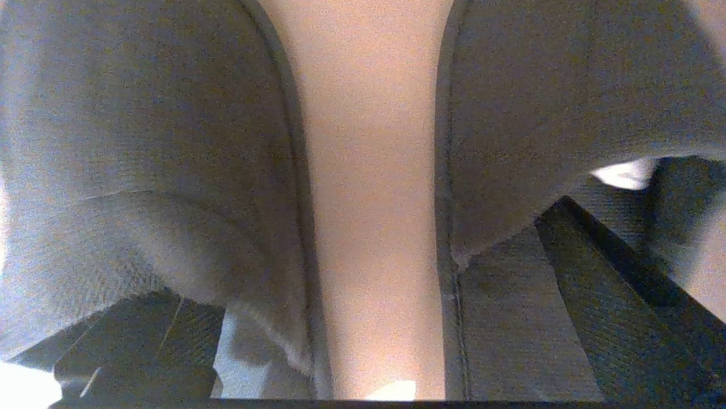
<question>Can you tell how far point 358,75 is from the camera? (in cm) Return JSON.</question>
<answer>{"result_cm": 13.7}</answer>
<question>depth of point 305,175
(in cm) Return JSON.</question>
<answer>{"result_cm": 14.1}</answer>
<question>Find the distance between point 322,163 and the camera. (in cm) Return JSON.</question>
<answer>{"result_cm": 14.2}</answer>
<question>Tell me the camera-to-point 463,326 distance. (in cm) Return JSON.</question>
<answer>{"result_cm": 13.2}</answer>
